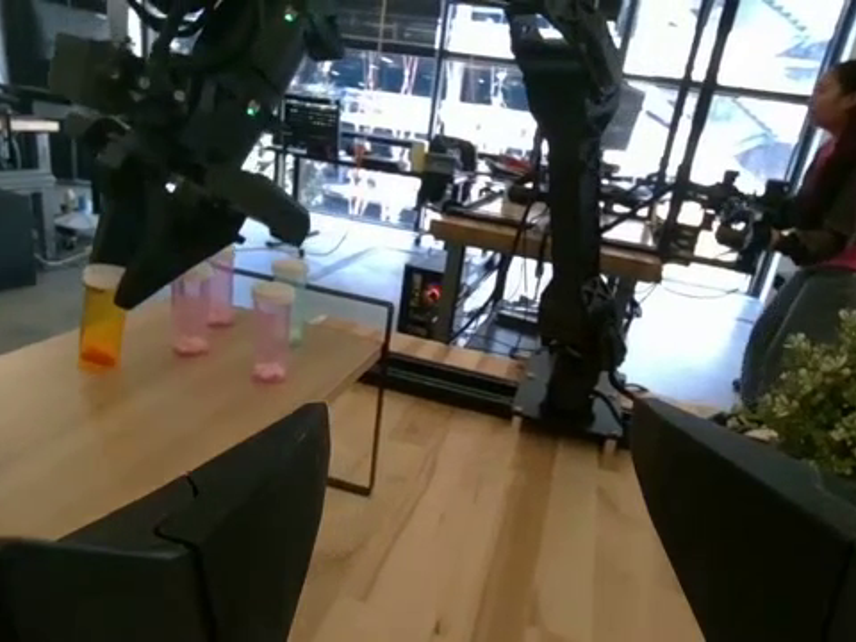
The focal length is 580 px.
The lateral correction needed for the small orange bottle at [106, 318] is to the left.
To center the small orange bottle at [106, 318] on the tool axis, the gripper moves 20 cm to the left and 6 cm down.
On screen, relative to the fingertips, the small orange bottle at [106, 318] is higher.
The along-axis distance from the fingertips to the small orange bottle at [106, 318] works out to 22 cm.
